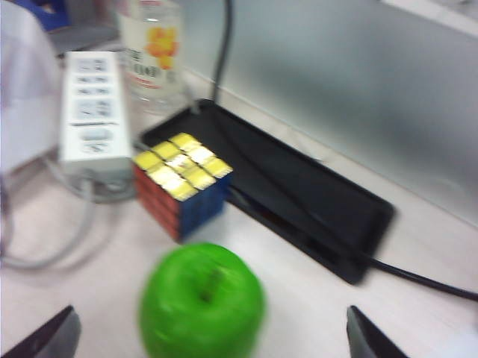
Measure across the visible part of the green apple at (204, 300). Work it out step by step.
Actual size ~ 7.4 cm
Opposite edges: (140, 300), (265, 300)
Apparent size = 265 - 140 = 125 px
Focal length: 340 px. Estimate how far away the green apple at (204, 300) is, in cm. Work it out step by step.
Depth = focal length * actual size / apparent size = 340 * 7.4 / 125 = 20.1 cm
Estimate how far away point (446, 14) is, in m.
0.38
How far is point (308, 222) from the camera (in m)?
0.32
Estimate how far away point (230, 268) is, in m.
0.21
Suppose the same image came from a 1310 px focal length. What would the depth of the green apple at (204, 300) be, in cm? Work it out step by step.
Depth = focal length * actual size / apparent size = 1310 * 7.4 / 125 = 77.6 cm
